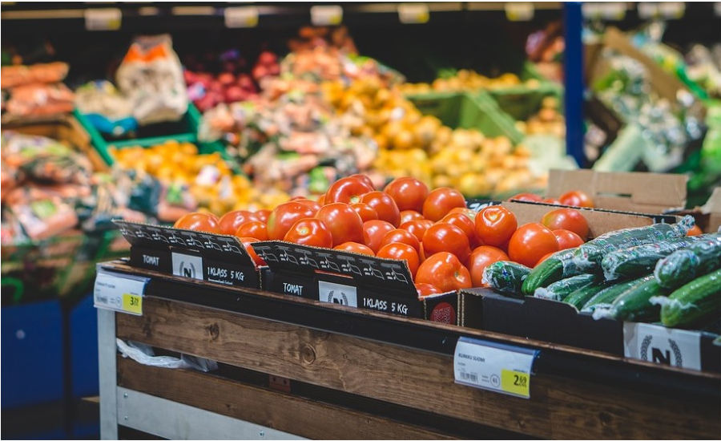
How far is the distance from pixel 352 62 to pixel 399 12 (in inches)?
19.4

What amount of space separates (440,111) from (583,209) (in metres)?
3.41

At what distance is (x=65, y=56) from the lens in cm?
496

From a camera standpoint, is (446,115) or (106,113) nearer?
(106,113)

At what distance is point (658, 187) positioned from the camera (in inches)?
111

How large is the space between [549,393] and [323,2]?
3.79 metres

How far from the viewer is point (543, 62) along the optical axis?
6383 mm

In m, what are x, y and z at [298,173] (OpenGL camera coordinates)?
(-0.33, 0.25, -4.43)

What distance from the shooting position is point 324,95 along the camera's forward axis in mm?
5098

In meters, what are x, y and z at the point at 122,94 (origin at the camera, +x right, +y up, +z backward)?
(-1.36, 0.72, -4.74)

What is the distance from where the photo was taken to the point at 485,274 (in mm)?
1695

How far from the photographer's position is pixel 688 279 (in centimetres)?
144

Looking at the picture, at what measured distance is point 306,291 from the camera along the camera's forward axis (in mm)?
1861

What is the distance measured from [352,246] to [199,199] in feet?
7.68

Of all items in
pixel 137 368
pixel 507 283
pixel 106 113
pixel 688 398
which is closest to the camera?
pixel 688 398

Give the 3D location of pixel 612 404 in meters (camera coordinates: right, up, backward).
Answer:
(0.43, -0.31, -1.41)

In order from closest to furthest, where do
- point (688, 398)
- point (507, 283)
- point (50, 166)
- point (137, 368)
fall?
point (688, 398), point (507, 283), point (137, 368), point (50, 166)

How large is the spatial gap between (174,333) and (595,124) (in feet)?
12.6

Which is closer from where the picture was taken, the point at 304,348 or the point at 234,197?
the point at 304,348

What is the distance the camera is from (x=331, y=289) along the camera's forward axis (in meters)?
1.82

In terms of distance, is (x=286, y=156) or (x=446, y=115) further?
(x=446, y=115)

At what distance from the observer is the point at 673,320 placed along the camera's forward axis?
4.56 feet

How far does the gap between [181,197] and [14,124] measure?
3.17ft
